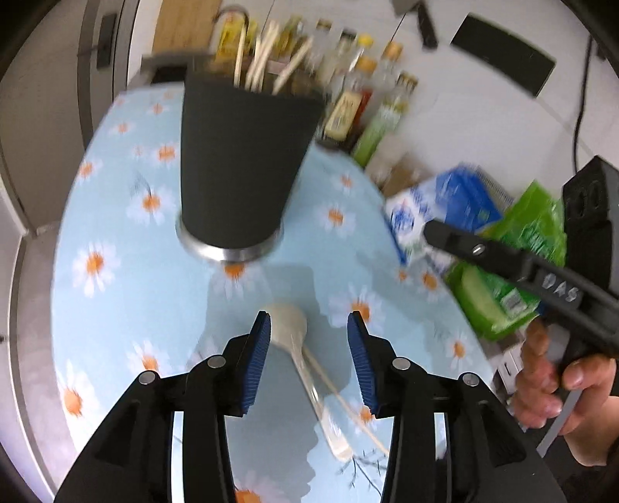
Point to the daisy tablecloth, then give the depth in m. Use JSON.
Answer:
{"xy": [128, 271], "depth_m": 0.176}

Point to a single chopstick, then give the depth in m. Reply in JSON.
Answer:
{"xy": [341, 399], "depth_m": 0.181}

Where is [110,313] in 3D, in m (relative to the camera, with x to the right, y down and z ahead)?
(-0.174, 0.048, 0.148)

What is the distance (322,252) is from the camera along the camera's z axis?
0.272m

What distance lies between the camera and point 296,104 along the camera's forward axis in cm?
12.0

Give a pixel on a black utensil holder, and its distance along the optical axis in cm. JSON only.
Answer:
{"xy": [244, 163], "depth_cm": 14.4}

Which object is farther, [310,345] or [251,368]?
[310,345]

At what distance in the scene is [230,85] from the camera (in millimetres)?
100

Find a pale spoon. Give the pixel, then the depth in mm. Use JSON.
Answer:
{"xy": [288, 325], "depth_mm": 196}

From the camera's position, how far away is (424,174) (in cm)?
32.7

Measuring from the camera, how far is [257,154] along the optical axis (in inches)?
5.57

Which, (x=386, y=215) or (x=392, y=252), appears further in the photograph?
(x=386, y=215)

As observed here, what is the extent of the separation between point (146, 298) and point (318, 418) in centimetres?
17.9

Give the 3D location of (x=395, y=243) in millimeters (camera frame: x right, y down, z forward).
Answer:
(121, -21, 328)

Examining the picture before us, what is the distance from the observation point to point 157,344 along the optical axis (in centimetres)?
15.5

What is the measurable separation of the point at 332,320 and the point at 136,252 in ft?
0.682

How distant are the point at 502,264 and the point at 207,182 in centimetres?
19.7

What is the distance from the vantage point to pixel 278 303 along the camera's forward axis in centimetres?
21.4

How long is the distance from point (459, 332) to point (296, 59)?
373mm

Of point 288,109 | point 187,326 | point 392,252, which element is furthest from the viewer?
point 392,252

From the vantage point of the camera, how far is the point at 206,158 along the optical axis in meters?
0.142
